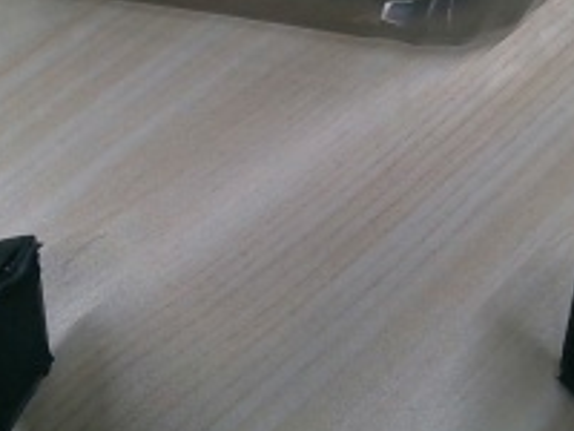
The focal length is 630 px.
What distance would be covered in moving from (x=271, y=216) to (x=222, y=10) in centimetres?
5.3

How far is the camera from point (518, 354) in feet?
0.347

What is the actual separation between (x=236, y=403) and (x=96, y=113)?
65 millimetres

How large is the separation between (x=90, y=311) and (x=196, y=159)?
0.036m

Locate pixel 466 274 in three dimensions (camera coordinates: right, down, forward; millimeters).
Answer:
(32, 11, 112)

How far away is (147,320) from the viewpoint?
0.345ft

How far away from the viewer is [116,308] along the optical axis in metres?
0.106

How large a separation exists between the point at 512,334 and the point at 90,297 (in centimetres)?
7.3

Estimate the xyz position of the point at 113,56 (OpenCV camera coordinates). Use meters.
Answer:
(-0.037, -0.034, 0.133)

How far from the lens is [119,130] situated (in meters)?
0.123

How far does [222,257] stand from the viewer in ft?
0.366

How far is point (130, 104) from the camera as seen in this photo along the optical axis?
0.127 metres

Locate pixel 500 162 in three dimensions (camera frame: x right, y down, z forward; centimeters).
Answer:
(4.1, -1.0, 12.4)

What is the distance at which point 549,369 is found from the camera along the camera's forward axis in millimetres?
105

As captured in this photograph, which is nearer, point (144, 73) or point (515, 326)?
point (515, 326)

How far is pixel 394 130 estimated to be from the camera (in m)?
0.127

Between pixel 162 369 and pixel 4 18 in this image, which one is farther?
pixel 4 18

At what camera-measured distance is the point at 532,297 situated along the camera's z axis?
111 millimetres

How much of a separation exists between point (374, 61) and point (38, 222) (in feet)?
0.250

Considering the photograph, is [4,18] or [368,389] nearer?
[368,389]

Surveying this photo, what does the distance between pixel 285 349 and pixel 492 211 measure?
0.047 m
